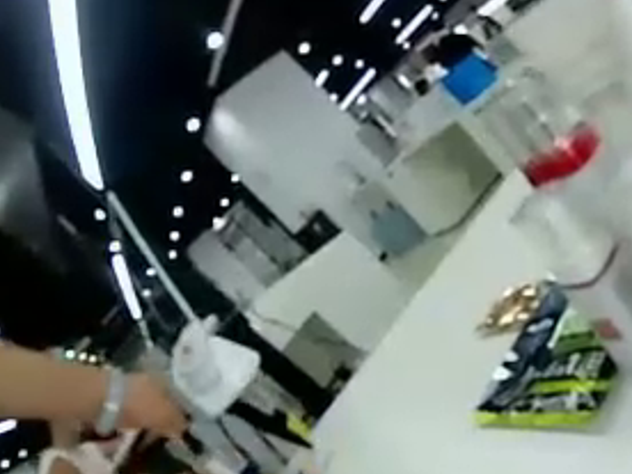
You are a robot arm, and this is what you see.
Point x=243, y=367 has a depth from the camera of 42 centimetres.
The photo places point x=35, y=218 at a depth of 78 centimetres.
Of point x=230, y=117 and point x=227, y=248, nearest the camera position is point x=230, y=117.
